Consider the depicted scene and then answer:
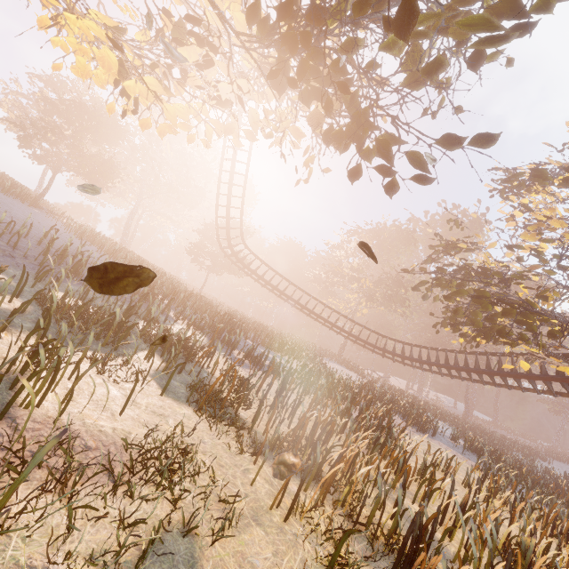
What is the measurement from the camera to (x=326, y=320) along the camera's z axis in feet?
95.1

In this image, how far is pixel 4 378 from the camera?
4402mm

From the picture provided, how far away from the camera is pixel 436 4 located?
129 inches

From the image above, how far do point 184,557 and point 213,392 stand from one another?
14.7 feet

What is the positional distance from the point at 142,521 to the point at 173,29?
8.85 meters

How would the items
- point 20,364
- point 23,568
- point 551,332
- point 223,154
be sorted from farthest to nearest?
point 223,154, point 551,332, point 20,364, point 23,568

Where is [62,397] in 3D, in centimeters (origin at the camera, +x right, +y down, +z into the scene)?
(-366, 187, 470)

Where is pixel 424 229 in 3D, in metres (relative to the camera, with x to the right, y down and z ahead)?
(30.07, -11.74, 61.09)

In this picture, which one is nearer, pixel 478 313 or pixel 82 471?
pixel 82 471

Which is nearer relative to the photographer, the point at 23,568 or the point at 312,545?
the point at 23,568

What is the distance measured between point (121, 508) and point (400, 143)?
6.64m

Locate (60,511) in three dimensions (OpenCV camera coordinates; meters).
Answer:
(-2.36, 2.39, 2.99)

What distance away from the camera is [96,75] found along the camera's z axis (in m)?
7.29

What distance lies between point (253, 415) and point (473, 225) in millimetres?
65758

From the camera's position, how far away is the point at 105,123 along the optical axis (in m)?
28.4

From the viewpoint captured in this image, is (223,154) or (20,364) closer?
(20,364)

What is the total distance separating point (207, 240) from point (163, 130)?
34074 millimetres

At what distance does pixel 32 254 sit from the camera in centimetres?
1063

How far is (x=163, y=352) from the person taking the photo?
852cm

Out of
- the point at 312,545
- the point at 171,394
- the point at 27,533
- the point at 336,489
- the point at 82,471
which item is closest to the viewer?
the point at 27,533

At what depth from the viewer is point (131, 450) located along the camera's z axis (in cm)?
441

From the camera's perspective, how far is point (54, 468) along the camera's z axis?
11.2 feet

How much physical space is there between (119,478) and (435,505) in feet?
29.1
